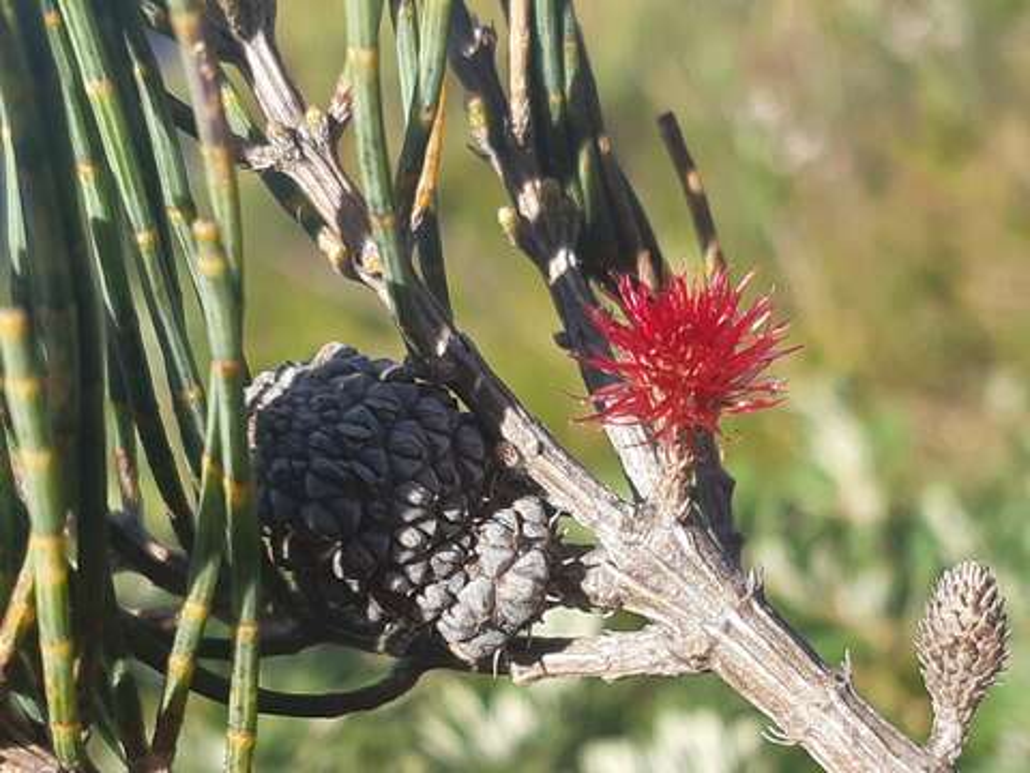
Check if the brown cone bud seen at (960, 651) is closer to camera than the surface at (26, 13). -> no
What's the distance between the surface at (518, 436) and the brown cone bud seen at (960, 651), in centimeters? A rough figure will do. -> 3
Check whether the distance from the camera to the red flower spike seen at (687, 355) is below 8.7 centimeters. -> no
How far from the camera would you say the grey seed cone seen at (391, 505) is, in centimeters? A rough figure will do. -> 16
